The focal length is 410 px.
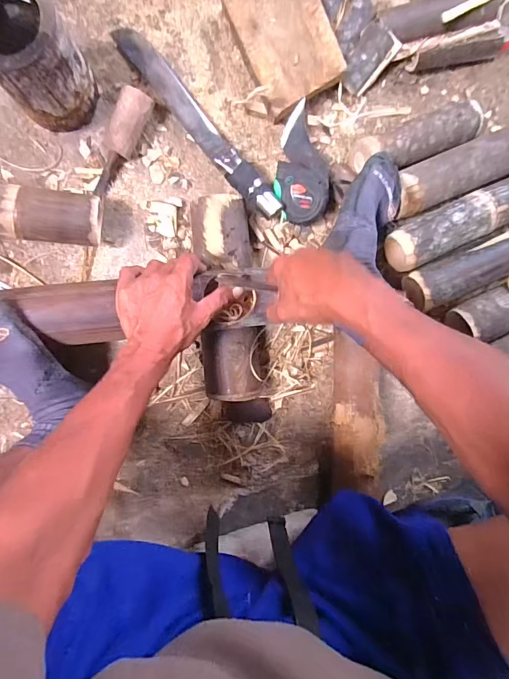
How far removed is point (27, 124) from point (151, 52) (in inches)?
7.62

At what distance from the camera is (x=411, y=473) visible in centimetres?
66.0

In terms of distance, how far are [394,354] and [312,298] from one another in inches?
3.61

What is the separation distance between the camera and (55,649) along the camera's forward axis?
31.1 cm

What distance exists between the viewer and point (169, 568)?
0.428 meters

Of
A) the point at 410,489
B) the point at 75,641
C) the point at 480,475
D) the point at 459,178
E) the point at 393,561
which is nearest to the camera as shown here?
the point at 480,475

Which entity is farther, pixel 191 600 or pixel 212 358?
pixel 212 358

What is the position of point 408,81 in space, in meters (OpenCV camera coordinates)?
(0.231, -0.389, 0.620)

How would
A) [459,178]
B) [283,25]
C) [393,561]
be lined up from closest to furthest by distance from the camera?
[393,561] < [283,25] < [459,178]

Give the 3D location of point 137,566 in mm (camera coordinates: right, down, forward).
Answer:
(-122, 236, 415)

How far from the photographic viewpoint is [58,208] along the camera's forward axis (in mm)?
485

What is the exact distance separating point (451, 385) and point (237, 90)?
508 mm

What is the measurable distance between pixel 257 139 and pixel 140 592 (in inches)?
23.06

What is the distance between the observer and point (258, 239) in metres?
0.602

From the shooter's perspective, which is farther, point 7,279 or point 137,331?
point 7,279

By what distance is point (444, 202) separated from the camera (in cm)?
60.4

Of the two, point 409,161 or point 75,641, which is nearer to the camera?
point 75,641

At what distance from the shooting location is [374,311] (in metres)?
0.342

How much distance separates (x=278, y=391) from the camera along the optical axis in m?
0.626

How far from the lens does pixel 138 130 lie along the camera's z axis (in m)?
0.532

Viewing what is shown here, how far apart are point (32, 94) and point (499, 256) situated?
0.637m

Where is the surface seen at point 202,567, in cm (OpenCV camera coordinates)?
(-5.7, 24.7, 43.4)

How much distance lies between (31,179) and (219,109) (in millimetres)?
277
